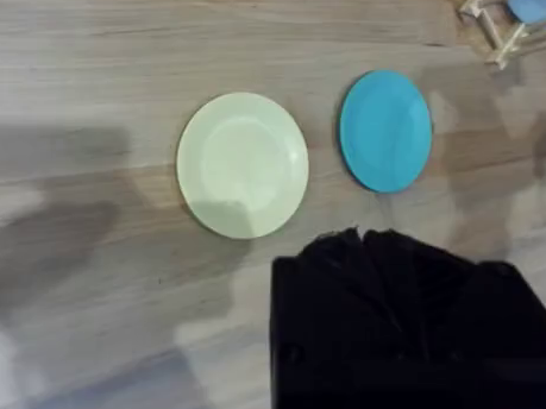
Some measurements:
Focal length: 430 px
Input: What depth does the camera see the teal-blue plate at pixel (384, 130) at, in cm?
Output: Roughly 41.7 centimetres.
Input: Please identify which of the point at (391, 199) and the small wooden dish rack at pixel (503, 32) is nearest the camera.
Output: The point at (391, 199) is closest.
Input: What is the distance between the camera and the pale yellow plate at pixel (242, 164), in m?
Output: About 0.345 metres.
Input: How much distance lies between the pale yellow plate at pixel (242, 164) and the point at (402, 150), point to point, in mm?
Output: Estimated: 175 millimetres.
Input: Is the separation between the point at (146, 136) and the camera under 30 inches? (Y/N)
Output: Y.
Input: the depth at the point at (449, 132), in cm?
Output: Estimated at 46.9 centimetres.
